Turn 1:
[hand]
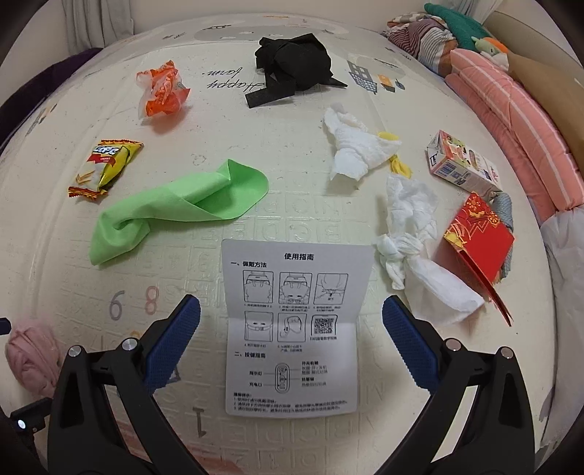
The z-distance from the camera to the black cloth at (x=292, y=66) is 22.3 cm.
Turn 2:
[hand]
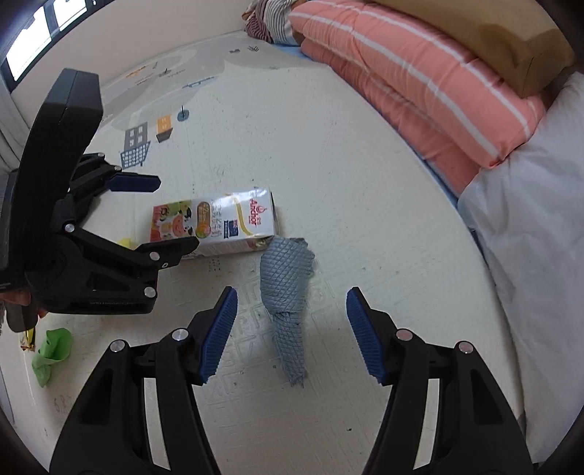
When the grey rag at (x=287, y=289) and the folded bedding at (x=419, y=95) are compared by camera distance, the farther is the folded bedding.
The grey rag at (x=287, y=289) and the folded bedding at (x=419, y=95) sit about 26.7 cm from each other.
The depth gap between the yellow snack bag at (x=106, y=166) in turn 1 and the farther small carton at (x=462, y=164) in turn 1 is 4.1 cm.
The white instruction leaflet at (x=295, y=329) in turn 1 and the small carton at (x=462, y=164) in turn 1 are 24.9 cm apart.
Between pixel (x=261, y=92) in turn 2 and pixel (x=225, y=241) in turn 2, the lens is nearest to pixel (x=225, y=241) in turn 2.
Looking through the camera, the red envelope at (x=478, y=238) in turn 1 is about 18.0 cm away.
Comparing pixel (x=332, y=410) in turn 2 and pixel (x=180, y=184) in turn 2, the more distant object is pixel (x=180, y=184) in turn 2.
